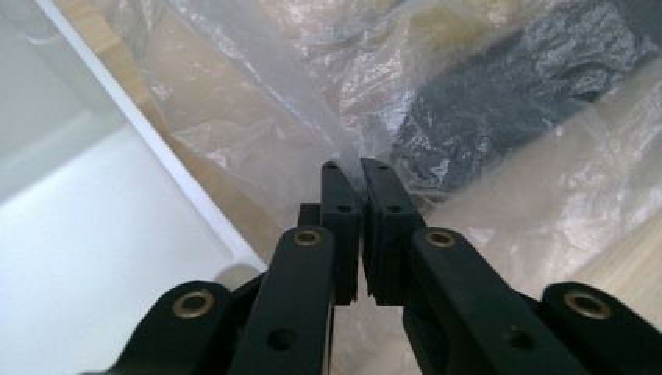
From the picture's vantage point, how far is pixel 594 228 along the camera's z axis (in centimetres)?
17.6

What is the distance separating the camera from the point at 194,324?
0.055 meters

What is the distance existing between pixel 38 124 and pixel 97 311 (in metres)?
0.114

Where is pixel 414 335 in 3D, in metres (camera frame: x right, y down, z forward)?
(0.018, 0.032, 0.074)

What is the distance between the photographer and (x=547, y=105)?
19.5 cm

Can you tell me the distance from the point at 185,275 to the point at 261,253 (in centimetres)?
4.0

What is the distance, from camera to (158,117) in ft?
0.694

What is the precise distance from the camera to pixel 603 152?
0.633 ft

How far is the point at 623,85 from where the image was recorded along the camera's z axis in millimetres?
209

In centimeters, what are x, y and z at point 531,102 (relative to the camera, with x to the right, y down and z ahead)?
(11.5, -4.9, 19.3)

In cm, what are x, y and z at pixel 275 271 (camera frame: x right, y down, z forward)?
(-1.0, 1.6, 6.4)

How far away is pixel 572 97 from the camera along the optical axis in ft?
0.659

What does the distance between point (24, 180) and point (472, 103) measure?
25.7cm

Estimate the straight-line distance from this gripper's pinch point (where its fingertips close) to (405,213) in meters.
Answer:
0.033

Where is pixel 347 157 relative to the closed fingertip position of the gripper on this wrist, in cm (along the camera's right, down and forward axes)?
(-0.4, -1.2, 0.1)

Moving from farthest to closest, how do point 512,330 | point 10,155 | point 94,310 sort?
point 10,155
point 94,310
point 512,330

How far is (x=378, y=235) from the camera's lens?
0.083m

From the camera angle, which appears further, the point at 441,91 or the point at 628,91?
the point at 628,91

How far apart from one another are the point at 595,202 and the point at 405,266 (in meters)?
0.161

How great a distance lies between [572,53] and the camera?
21.0cm

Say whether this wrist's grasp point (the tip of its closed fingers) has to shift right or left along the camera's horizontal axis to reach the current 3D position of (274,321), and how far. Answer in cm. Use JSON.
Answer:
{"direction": "left", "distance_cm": 1.9}

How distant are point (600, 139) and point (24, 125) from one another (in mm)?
329

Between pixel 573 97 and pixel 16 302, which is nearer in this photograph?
pixel 16 302

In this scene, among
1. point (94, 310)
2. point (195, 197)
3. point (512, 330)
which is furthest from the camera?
point (94, 310)

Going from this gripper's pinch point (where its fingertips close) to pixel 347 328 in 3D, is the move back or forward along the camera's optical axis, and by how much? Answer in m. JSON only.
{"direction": "forward", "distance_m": 0.047}

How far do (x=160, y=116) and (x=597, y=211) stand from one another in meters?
0.257
